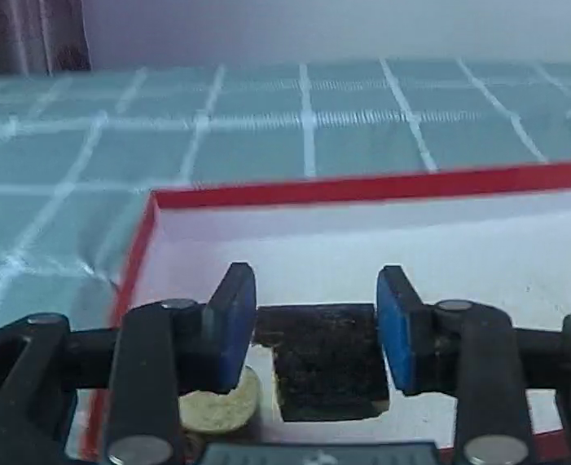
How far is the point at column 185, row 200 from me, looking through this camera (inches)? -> 13.8in
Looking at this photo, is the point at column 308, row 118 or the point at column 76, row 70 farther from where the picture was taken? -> the point at column 76, row 70
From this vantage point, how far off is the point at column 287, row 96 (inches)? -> 22.4in
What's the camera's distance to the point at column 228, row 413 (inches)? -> 8.1in
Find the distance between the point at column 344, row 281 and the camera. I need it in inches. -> 12.7in
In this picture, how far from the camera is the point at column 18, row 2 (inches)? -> 43.8in
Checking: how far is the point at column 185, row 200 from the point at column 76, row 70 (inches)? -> 44.0in
